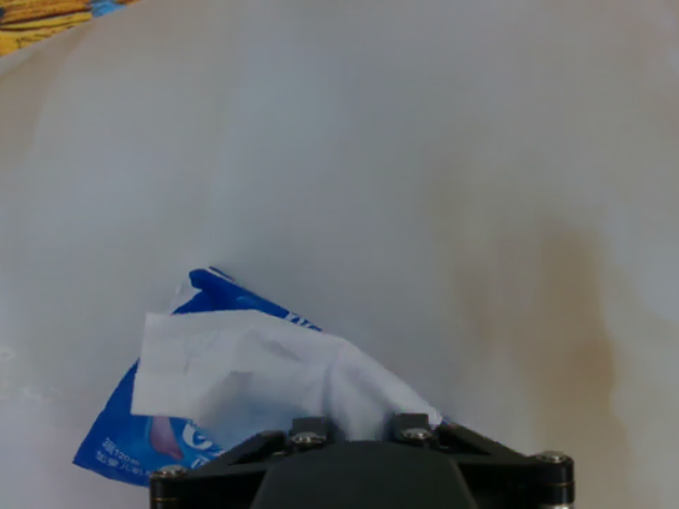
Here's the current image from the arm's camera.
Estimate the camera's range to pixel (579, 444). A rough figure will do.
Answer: Roughly 30 cm.
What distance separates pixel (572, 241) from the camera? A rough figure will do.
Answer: Roughly 30 cm.
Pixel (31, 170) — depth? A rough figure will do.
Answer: Roughly 32 cm.
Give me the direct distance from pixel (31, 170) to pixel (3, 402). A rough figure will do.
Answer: Roughly 11 cm.
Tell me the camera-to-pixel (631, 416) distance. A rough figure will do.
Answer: Roughly 29 cm.
